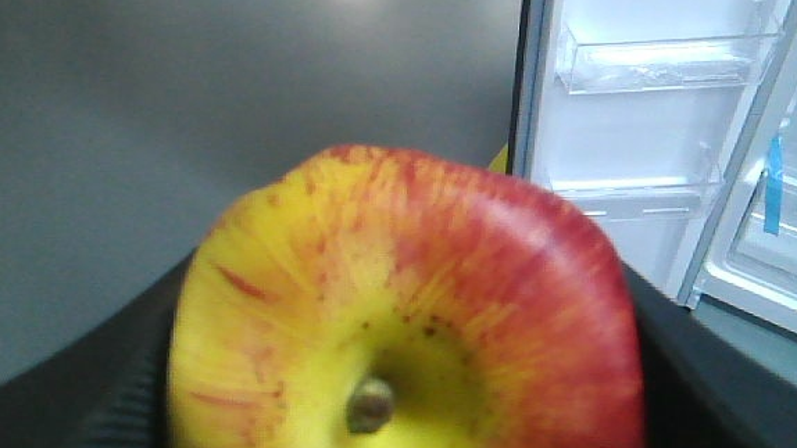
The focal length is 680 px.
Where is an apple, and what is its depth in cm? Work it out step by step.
Position in the image: (400, 315)
Edge pixels: (177, 314), (632, 314)
Apparent span = 632 - 177 = 455 px
Real span ≈ 5.8 cm
Depth = focal length × real span / apparent span = 680 × 5.8 / 455 = 8.7 cm
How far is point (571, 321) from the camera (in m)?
0.09
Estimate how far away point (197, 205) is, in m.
1.75
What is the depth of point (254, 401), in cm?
8.2
